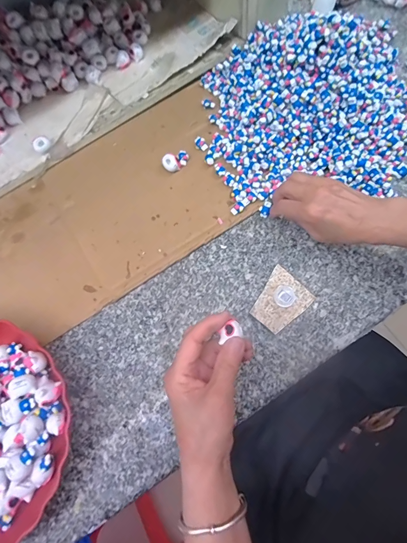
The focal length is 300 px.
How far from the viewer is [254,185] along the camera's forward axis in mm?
420

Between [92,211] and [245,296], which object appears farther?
[92,211]

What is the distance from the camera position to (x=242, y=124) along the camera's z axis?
1.455 ft

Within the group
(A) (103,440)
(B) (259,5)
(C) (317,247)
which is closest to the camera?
(A) (103,440)

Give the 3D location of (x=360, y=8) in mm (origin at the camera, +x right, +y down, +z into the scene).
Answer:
(294, -491, 563)

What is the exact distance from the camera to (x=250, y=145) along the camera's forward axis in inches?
17.08

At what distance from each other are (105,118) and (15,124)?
152mm

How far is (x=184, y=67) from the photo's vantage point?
47.5 centimetres

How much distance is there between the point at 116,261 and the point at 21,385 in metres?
0.179

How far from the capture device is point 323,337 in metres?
0.367

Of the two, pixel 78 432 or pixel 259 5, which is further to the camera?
pixel 259 5

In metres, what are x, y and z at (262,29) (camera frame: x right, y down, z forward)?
(0.095, -0.389, 0.487)

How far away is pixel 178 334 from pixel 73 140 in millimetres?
338

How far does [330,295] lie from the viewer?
383 mm

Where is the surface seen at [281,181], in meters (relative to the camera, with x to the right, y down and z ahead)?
(0.110, -0.127, 0.424)

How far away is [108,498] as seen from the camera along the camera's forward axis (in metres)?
0.327

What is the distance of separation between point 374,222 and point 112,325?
0.332 meters

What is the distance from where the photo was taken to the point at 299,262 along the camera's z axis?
400 mm

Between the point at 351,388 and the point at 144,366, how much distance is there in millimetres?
298

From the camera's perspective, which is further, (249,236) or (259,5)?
(259,5)

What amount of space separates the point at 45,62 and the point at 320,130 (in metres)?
0.442

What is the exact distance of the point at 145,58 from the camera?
0.516 meters

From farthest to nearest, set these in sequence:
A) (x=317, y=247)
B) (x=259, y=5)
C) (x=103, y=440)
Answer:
1. (x=259, y=5)
2. (x=317, y=247)
3. (x=103, y=440)
